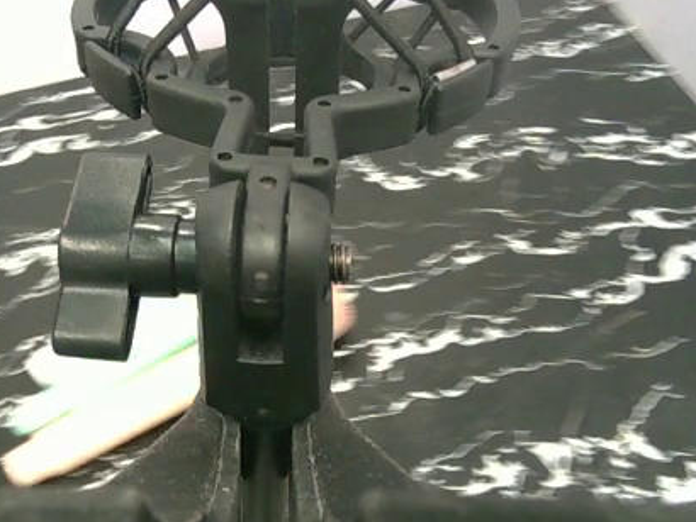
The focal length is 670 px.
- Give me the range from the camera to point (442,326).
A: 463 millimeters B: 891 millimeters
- A
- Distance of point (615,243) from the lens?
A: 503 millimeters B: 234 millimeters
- A
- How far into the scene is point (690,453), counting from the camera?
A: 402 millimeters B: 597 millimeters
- A
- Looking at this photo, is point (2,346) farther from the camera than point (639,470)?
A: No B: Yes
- B
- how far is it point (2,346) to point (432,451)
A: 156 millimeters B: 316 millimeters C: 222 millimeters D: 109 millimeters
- B
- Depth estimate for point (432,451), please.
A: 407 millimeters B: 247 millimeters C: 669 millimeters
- A
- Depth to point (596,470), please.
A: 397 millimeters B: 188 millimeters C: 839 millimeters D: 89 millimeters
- A
